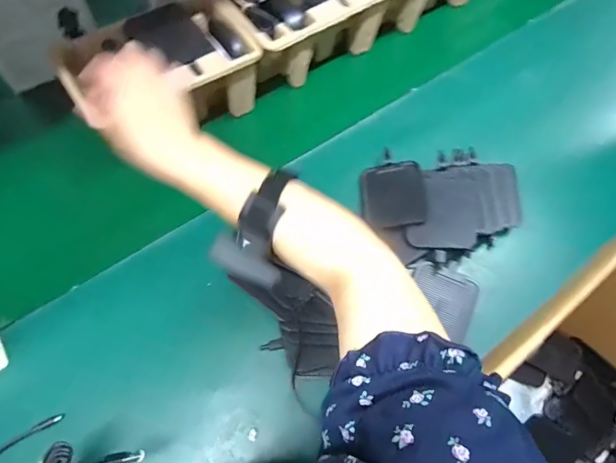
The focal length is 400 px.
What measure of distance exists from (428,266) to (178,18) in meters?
0.472

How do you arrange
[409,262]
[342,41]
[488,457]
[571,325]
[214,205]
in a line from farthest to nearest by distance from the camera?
[571,325] → [342,41] → [409,262] → [214,205] → [488,457]

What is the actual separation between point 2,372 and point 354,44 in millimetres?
651

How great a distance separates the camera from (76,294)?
1.504 feet

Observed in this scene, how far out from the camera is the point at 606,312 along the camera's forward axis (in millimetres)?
841

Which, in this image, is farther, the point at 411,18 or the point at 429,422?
the point at 411,18

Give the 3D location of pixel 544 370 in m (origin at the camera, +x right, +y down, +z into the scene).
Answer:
(0.413, 0.243, 0.702)

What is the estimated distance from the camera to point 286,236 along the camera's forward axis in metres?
0.349

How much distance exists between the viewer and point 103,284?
18.30 inches

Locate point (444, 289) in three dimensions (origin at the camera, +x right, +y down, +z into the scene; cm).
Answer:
(16.4, 7.0, 48.4)

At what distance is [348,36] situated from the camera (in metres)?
0.650

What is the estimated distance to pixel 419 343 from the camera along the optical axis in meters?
0.248

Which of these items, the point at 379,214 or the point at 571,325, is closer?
the point at 379,214

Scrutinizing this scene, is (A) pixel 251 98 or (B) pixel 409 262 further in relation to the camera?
(A) pixel 251 98

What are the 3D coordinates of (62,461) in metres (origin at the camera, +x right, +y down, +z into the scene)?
(-0.217, 0.204, 0.346)

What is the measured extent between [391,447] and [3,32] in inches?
26.16

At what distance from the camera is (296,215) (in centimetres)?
35.1

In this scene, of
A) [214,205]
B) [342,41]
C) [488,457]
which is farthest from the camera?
[342,41]

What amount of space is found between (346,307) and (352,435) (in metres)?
0.110

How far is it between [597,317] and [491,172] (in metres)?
0.558

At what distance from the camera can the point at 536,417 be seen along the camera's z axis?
2.247 ft

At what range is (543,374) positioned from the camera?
70.1 centimetres

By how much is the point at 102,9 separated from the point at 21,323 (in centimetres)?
60.4
